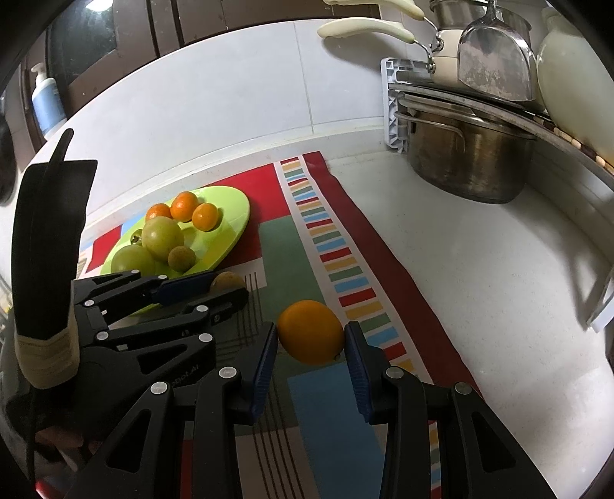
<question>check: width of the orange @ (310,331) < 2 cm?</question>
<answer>No</answer>
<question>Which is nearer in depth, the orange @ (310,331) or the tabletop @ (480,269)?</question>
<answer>That's the orange.</answer>
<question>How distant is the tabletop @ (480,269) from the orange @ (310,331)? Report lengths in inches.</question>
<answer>Best guess: 6 in.</answer>
